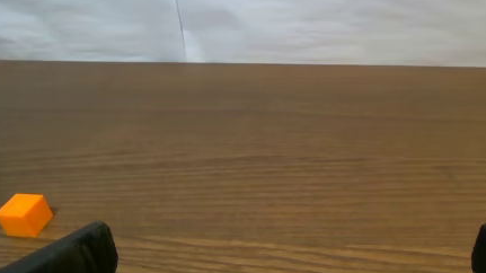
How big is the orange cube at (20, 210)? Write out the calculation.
Actual span ≈ 3.9 cm
Endpoints: (10, 199), (40, 231)
Span in pixels = √((40 - 10)² + (231 - 199)²) = 44 px
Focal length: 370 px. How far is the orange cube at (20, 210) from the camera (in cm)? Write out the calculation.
Distance from the camera = focal length · actual span / span in pixels = 370 · 3.9 / 44 = 32.8 cm
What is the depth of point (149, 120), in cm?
48.9
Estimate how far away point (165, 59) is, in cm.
65.4
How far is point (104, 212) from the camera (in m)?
0.349
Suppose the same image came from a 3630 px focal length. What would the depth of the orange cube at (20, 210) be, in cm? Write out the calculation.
Distance from the camera = focal length · actual span / span in pixels = 3630 · 3.9 / 44 = 321.8 cm
